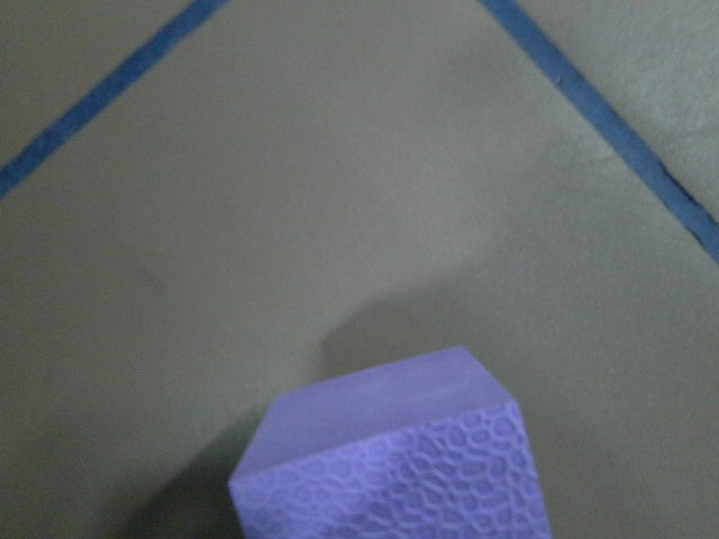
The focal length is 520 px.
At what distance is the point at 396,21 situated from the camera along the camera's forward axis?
0.656 feet

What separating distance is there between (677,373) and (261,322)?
153mm

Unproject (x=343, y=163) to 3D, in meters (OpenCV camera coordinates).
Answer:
(-0.007, -0.040, 0.199)

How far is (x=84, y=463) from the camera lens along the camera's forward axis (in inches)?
7.79

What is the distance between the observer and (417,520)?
0.351ft

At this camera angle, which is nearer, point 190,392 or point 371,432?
point 371,432

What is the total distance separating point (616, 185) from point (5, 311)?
0.784 feet

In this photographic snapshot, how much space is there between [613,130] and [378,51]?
94 millimetres

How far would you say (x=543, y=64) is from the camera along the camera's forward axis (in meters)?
0.196

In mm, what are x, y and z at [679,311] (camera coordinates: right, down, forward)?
(115, 16, 188)

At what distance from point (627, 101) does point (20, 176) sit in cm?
23.6

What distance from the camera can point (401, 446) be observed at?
0.107m

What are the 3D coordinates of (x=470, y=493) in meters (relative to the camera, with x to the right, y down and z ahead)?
(0.022, 0.046, 0.107)

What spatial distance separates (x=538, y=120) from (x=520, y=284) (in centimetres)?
6.2

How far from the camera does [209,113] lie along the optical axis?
0.203m

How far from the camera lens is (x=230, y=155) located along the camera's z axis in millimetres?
201

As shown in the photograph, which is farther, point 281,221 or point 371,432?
point 281,221

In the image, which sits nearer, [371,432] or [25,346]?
[371,432]

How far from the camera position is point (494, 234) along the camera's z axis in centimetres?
19.3

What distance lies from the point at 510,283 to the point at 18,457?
19.9 centimetres

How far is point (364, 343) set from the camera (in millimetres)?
194
